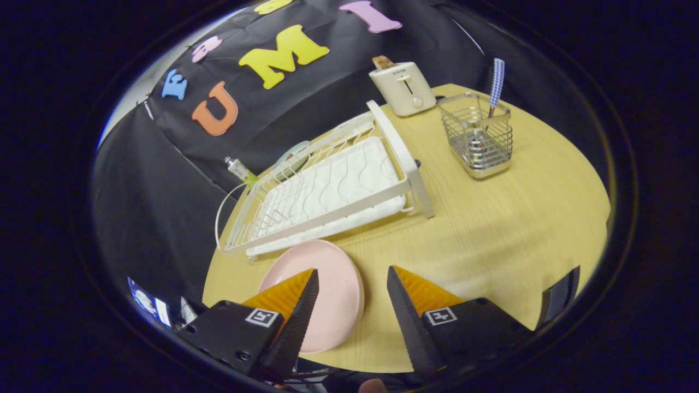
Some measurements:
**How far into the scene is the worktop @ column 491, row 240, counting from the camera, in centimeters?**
About 14.2 centimeters.

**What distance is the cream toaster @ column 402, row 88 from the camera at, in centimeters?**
Depth: 32.5 centimeters.

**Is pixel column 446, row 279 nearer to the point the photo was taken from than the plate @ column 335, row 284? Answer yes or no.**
yes

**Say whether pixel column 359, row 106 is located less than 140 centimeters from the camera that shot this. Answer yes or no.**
yes

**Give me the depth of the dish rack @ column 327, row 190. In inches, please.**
The dish rack @ column 327, row 190 sits about 13.7 inches away.

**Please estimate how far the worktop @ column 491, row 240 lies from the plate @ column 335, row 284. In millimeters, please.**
~193 millimeters

